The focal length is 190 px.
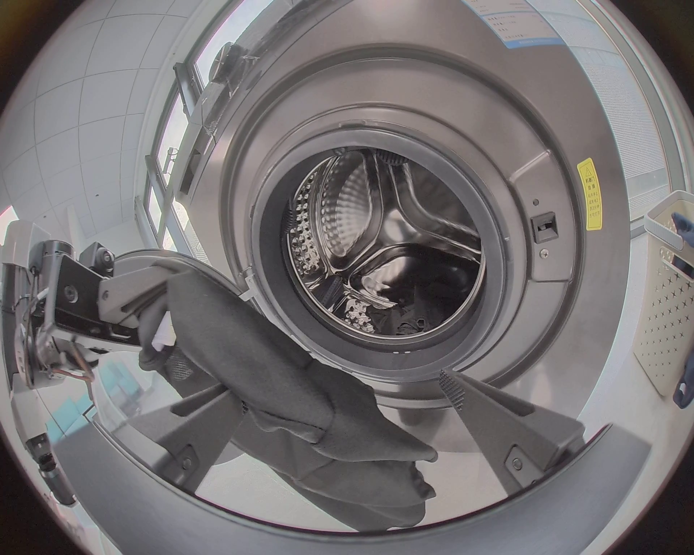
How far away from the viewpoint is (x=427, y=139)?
0.380 ft

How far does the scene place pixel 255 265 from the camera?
0.271m

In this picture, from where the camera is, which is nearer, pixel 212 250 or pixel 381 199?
pixel 212 250

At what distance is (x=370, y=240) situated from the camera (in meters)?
0.475

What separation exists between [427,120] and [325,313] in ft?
1.087

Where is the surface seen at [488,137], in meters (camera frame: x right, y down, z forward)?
(0.104, -0.103, 0.097)

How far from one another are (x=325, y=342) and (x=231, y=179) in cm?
29.2

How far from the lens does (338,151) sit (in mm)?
156

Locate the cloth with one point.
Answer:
(288, 375)

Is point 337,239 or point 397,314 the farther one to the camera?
point 337,239

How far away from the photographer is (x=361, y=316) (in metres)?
0.534

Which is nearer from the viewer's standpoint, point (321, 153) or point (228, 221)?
point (321, 153)

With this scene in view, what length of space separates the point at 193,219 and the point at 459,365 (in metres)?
0.513

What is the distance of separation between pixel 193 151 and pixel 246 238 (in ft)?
0.577

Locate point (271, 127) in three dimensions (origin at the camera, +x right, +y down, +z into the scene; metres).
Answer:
(-0.084, -0.167, 0.164)

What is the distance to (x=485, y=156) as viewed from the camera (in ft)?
0.348

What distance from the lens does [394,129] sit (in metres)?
0.121

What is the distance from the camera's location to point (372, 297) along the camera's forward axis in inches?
22.77
